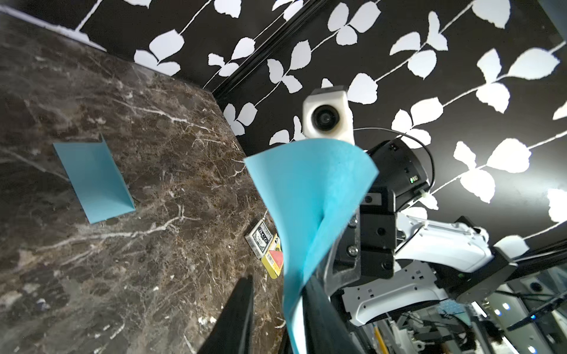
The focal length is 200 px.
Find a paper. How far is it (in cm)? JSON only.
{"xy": [97, 181], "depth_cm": 29.4}
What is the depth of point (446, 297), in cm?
34.4
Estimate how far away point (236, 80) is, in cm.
81.3
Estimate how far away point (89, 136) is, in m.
0.316
